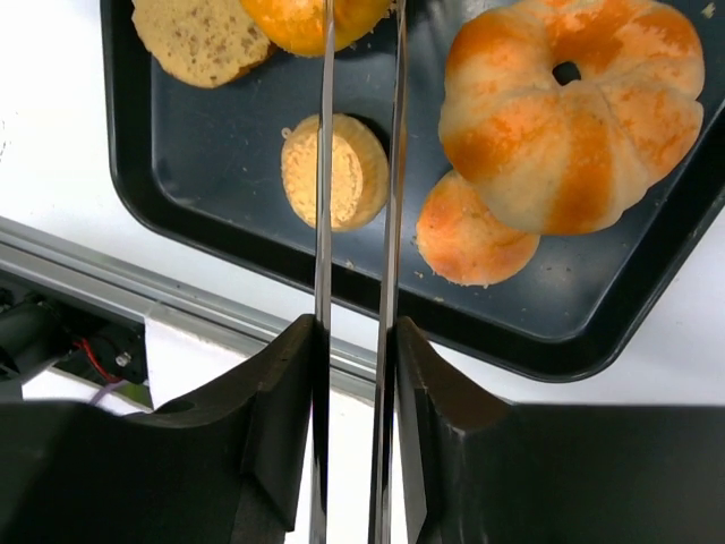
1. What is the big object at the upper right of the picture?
a pumpkin-shaped bun
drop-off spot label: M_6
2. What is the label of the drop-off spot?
M_6
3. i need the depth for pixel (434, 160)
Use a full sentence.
The camera depth at pixel (434, 160) is 255 mm.
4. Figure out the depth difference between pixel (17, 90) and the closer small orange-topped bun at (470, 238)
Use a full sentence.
Measured from the camera, pixel (17, 90) sits behind the small orange-topped bun at (470, 238) by 87 mm.
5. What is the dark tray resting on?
a white surface
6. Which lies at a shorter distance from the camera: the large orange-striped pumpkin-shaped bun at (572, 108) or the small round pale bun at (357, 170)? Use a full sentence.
In the comparison between the large orange-striped pumpkin-shaped bun at (572, 108) and the small round pale bun at (357, 170), the closer to the camera is the large orange-striped pumpkin-shaped bun.
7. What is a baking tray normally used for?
baking food in an oven
